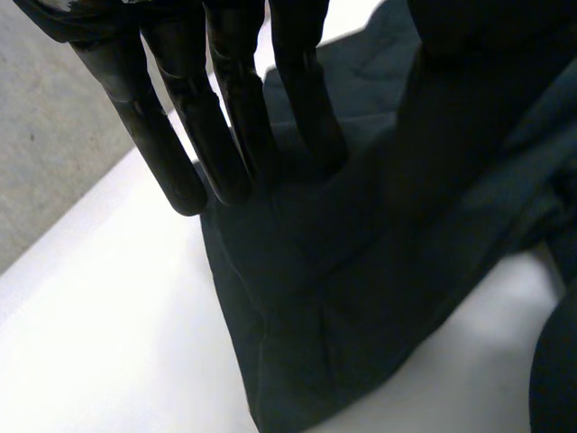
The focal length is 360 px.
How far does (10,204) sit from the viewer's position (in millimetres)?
486

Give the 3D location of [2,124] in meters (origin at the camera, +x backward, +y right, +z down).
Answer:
(-0.458, -0.375, -0.125)

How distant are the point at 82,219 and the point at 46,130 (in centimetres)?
14.4

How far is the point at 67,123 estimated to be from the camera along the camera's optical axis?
499 mm

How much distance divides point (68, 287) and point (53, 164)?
0.25 m

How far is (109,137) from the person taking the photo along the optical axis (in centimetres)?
53.6

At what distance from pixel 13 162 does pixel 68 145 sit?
0.230 feet

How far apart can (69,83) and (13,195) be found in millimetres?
174

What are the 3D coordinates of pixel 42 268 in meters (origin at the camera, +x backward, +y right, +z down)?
(-0.420, -0.295, 0.059)

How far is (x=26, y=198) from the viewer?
1.625ft

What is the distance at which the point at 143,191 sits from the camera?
0.41m

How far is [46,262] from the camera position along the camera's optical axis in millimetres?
426

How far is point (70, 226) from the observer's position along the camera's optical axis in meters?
0.47

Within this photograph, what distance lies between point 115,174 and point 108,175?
0.03 metres

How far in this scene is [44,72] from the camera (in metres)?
0.47

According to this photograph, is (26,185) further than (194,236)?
Yes

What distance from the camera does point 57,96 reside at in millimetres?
485

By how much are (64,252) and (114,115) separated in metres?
0.23

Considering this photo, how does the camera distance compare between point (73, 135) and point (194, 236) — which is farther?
point (73, 135)

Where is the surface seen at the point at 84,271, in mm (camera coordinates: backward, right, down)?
(-349, -204, 51)
